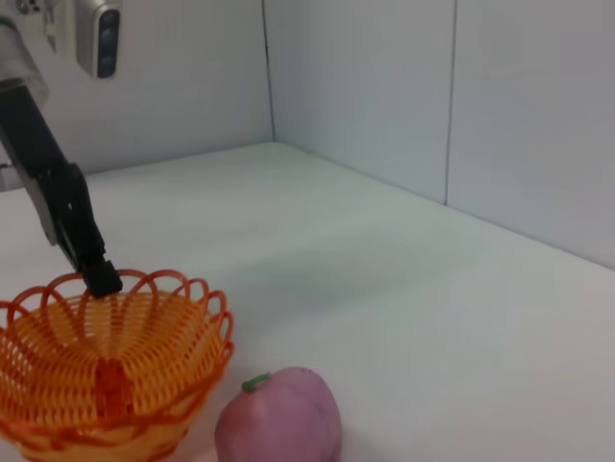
distance camera the peach at x=279, y=420 About 274mm.
Tell me if the point at x=220, y=223 is beyond 300mm from the camera. (yes/no) Yes.
What's farther from the viewpoint: the point at x=306, y=319 or the point at x=445, y=52? The point at x=445, y=52.
What's the depth to the point at x=123, y=230? About 606mm.
The point at x=306, y=319 is how far from the peach at x=279, y=420? About 156mm.
Work out how far the point at x=561, y=60 is from the camera's viewpoint. About 466mm.
More than 380mm between the camera and the point at x=345, y=175? (yes/no) Yes.
